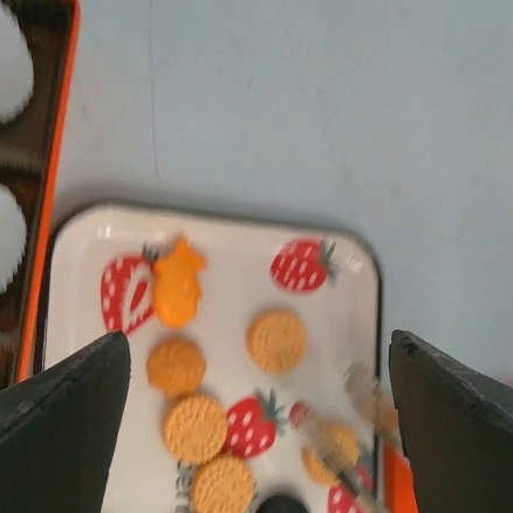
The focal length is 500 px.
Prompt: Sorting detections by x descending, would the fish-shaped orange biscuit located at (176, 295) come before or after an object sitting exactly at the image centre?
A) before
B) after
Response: B

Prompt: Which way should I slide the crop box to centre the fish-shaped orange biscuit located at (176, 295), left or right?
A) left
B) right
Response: A

